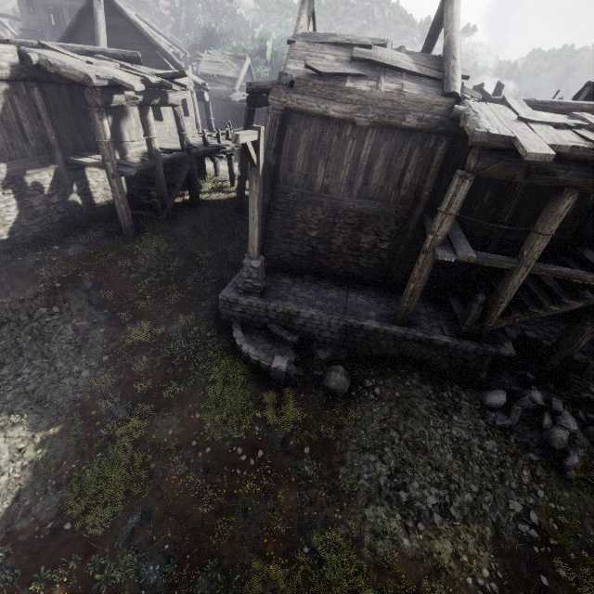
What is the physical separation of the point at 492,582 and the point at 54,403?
423 inches

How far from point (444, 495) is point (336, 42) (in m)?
12.6

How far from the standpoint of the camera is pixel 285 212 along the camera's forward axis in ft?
33.2

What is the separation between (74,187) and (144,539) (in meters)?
11.8

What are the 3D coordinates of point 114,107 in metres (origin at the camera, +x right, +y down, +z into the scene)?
(-6.07, -6.32, 9.89)

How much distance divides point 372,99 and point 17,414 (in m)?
12.3

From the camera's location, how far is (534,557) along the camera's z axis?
6309mm

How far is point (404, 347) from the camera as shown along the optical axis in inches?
349

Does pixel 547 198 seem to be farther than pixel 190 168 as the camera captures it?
No

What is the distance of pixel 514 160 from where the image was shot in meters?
6.41

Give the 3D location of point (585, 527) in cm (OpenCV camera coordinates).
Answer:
(654, 524, 674)

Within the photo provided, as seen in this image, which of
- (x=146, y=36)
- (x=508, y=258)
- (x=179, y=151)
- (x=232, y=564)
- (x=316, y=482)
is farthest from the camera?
(x=146, y=36)

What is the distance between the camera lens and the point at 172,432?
24.4 ft

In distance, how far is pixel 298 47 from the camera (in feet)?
29.2

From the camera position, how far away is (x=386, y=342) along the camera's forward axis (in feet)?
29.2

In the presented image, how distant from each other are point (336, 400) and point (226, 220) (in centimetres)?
1015

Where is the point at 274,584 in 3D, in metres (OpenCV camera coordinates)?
(-0.43, 5.46, 5.64)

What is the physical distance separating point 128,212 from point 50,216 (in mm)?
2565

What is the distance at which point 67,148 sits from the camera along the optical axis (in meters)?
10.7

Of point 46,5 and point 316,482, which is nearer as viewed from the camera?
point 316,482

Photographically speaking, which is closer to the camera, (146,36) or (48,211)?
(48,211)

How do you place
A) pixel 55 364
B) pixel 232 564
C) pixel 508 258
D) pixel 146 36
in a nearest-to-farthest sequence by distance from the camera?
pixel 232 564, pixel 508 258, pixel 55 364, pixel 146 36

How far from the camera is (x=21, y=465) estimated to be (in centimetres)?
660
